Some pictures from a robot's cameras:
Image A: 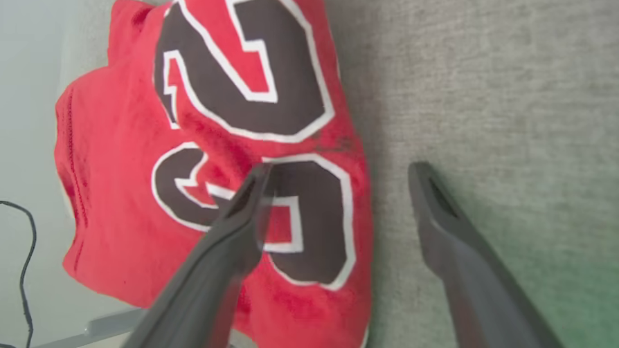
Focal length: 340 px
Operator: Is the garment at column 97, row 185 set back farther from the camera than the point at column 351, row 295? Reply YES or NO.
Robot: YES
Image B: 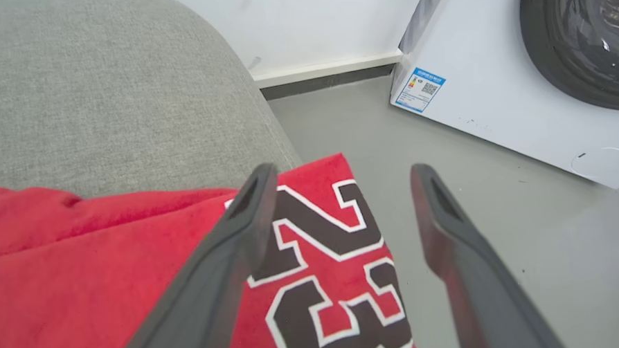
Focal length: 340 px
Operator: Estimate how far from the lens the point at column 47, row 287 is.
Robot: ~0.133 meters
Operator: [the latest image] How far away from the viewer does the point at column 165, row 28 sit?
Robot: ~0.279 meters
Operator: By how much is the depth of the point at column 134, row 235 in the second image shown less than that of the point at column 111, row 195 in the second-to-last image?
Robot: 0.024 meters
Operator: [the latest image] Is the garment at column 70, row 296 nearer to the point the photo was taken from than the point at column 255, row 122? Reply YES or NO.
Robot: YES
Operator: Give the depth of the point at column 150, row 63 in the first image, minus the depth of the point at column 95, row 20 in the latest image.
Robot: -0.113 meters
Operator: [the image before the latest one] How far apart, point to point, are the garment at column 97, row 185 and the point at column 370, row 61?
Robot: ~0.165 meters
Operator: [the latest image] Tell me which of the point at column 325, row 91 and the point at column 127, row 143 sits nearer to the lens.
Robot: the point at column 127, row 143
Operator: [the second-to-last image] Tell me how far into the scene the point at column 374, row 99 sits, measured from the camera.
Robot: ~0.103 meters
